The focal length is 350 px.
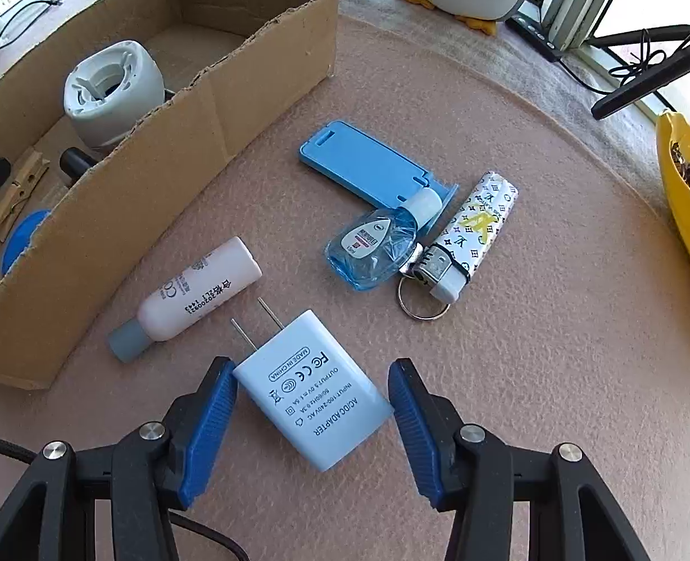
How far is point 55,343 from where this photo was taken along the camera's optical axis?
0.11m

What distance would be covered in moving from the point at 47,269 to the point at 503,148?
0.24m

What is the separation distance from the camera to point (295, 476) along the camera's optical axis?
12.3cm

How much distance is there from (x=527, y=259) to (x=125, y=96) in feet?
0.71

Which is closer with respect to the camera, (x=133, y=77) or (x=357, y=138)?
(x=133, y=77)

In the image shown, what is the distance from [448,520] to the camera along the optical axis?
121mm

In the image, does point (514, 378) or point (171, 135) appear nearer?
point (171, 135)

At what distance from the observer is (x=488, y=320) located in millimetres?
153

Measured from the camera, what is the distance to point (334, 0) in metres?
0.14

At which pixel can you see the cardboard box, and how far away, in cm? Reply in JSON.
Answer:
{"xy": [220, 109], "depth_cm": 12.5}

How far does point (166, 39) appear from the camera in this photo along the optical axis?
7.72 inches

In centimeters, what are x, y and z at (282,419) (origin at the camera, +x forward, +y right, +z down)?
(10.4, -1.9, 4.4)

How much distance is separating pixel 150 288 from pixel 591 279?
0.775 ft

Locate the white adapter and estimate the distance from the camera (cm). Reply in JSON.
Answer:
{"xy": [309, 396], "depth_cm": 10.6}

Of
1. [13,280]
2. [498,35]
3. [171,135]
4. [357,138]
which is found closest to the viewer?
[13,280]

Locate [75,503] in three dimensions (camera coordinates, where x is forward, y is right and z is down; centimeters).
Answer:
(4.8, -5.9, 5.1)

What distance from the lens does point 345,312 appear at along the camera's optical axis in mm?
148

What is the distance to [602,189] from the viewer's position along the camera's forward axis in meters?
0.19

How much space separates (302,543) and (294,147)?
0.19 m
